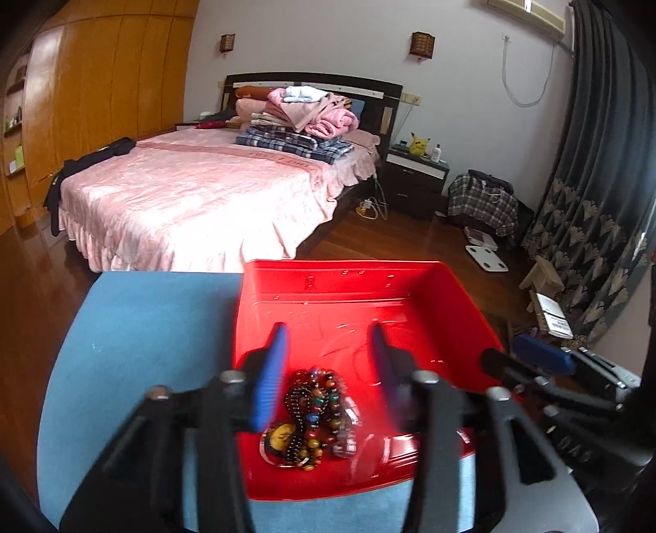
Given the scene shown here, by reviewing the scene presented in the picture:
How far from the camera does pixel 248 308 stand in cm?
24.0

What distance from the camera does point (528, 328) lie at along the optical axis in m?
1.044

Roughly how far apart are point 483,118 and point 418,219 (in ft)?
3.670

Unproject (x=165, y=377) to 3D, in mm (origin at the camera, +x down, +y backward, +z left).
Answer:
(109, -197, 165)

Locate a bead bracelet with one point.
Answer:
[313,414]

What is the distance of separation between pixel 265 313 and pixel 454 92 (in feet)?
7.488

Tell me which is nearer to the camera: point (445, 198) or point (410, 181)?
point (410, 181)

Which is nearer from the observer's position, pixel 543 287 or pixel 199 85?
pixel 543 287

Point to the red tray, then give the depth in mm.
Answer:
(349, 274), 297 mm

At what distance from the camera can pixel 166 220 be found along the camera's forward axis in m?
0.500

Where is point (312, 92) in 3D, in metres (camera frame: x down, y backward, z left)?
(-0.872, -1.022, 0.083)

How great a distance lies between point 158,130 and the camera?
232.9 centimetres

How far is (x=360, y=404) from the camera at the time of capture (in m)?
0.217

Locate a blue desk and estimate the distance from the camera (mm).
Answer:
(143, 323), 240 mm

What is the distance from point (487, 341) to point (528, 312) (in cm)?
143.7

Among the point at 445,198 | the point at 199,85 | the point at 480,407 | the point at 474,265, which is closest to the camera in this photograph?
the point at 480,407

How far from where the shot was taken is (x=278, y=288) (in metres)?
0.292

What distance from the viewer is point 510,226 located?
1677 mm

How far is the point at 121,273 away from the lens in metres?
0.294

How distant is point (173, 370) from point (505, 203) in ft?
7.296
